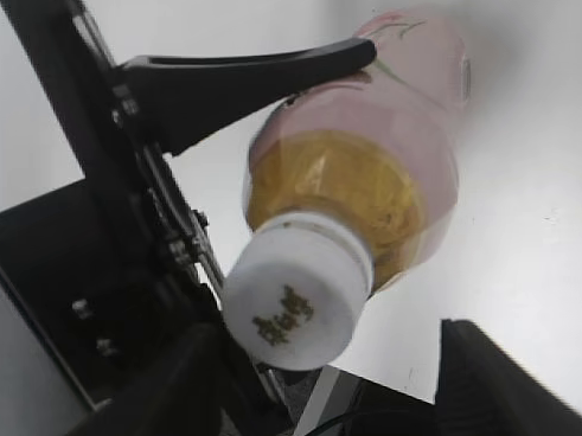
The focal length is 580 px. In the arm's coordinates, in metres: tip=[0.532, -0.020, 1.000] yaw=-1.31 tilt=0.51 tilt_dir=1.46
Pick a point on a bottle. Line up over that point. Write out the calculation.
Bottle: pixel (364, 156)
Going straight down, the gripper lands at: (330, 363)
Offset right in the picture ≈ -0.005 m, after correcting for the viewing angle (in raw pixels, the point is right of the landing spot)
Offset up in the picture ≈ 0.040 m
Picture right, in the arm's axes = (cos(yaw), sin(yaw)) = (cos(-1.31), sin(-1.31)) = (0.258, -0.966)
Picture up, in the arm's axes = (-sin(yaw), cos(yaw)) = (0.966, 0.258)
Move = offset right × picture right + offset up × picture up = -0.005 × (0.258, -0.966) + 0.040 × (0.966, 0.258) = (0.037, 0.015) m
New position = tip + move = (0.532, -0.020) + (0.037, 0.015) = (0.569, -0.005) m
Distance to move = √(0.037² + 0.015²) = 0.040 m
Lined up already (within 0.02 m)? 0.040 ≥ 0.02, so no
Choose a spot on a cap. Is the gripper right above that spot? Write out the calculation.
Cap: pixel (296, 306)
Going straight down, the gripper lands at: (330, 363)
Offset right in the picture ≈ -0.003 m
Offset up in the picture ≈ 0.014 m
Picture right, in the arm's axes = (cos(yaw), sin(yaw)) = (cos(-1.31), sin(-1.31)) = (0.258, -0.966)
Picture up, in the arm's axes = (-sin(yaw), cos(yaw)) = (0.966, 0.258)
Move = offset right × picture right + offset up × picture up = -0.003 × (0.258, -0.966) + 0.014 × (0.966, 0.258) = (0.013, 0.007) m
New position = tip + move = (0.532, -0.020) + (0.013, 0.007) = (0.545, -0.013) m
Distance to move = √(0.013² + 0.007²) = 0.015 m
Lined up (within 0.02 m)? 0.015 < 0.02, so yes
